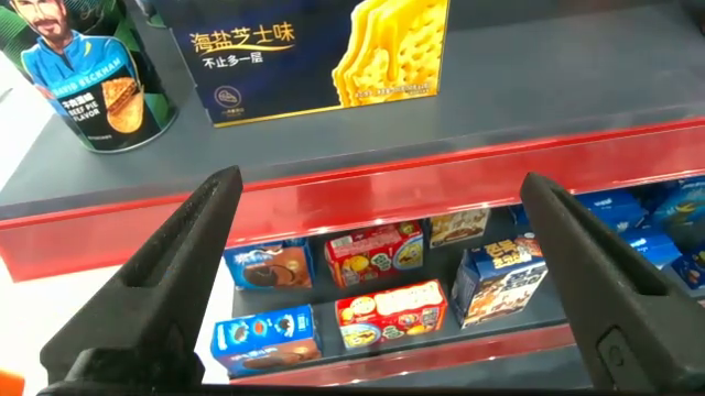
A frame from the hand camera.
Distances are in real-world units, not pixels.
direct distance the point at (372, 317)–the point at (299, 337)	3.4 inches
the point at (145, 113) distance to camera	8.2 inches
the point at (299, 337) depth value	16.0 inches
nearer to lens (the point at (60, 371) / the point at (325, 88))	the point at (60, 371)
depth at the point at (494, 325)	18.3 inches
